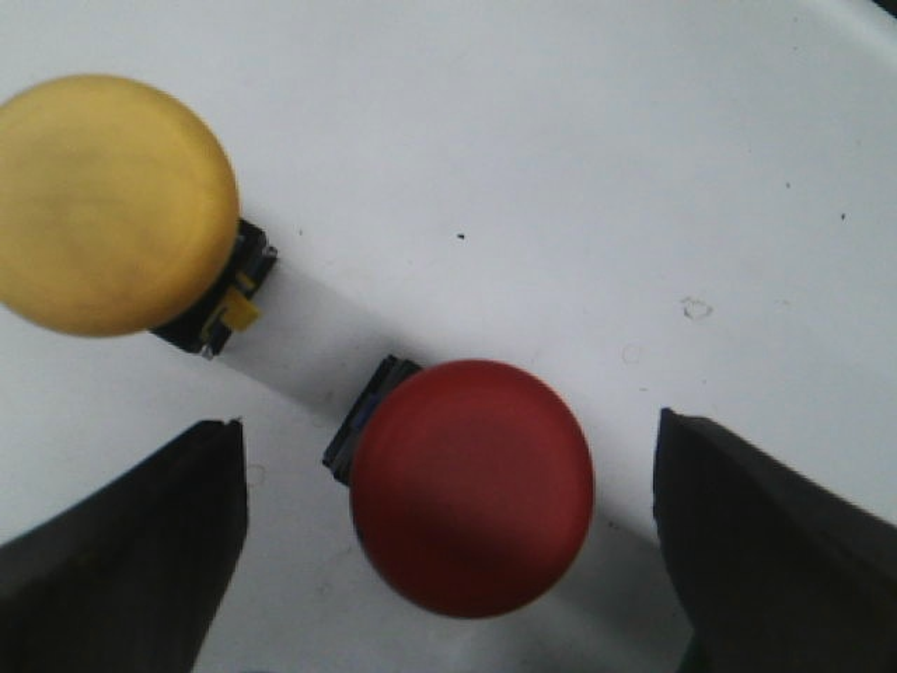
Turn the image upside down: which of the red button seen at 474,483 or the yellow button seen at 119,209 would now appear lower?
the yellow button
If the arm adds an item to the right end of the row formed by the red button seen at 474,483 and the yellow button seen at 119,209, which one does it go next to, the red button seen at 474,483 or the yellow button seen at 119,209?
the red button
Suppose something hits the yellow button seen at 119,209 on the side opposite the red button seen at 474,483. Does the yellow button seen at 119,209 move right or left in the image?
right
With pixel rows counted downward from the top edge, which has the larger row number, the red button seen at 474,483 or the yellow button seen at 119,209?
the red button
